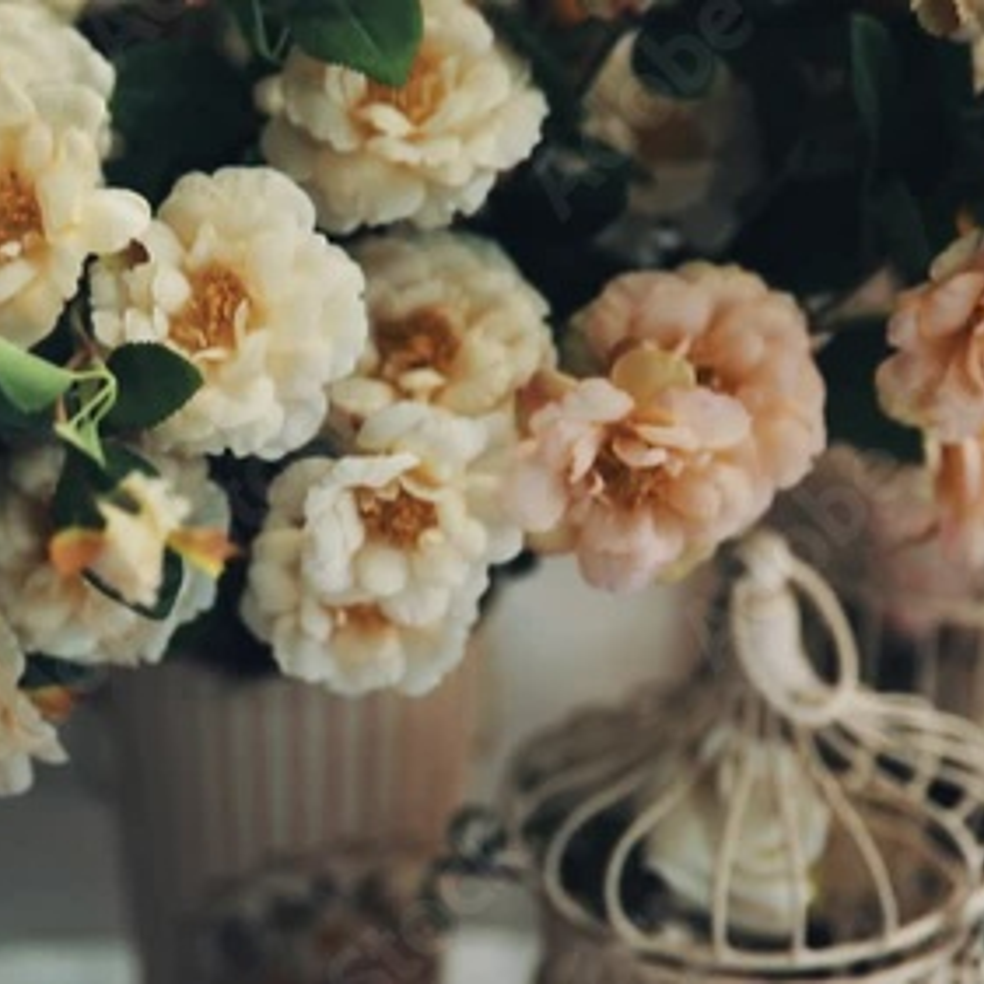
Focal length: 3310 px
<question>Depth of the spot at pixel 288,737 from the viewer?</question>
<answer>39.9 inches</answer>
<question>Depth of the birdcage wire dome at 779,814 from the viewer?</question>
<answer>37.4 inches</answer>
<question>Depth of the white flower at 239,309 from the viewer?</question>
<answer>30.4 inches</answer>
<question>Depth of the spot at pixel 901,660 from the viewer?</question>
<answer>48.0 inches</answer>
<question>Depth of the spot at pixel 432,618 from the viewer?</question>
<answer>31.4 inches</answer>
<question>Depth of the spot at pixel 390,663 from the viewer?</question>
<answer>31.8 inches</answer>
